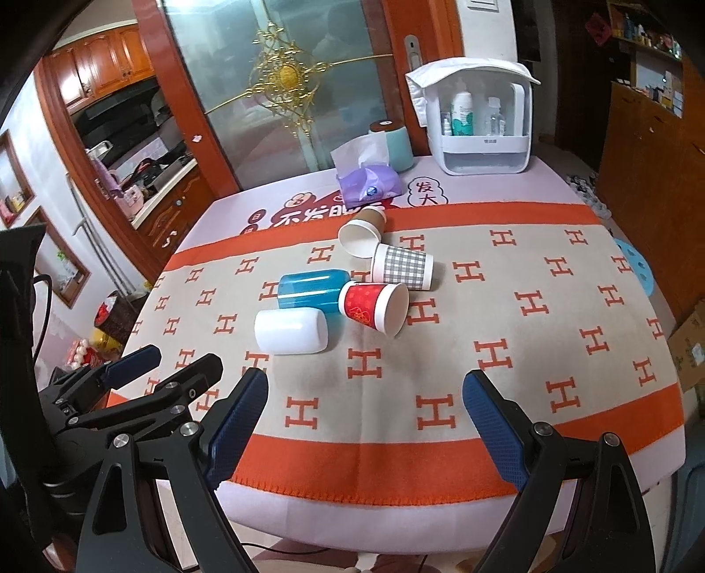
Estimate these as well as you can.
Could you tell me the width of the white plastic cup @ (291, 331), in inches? 2.6 inches
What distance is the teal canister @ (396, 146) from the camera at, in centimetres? 59.9 centimetres
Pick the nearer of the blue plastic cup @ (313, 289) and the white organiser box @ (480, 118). the blue plastic cup
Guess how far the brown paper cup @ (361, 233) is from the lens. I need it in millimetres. 451 millimetres
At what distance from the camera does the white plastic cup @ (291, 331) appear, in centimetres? 35.0 centimetres
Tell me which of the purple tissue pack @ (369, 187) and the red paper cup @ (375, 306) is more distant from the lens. the purple tissue pack
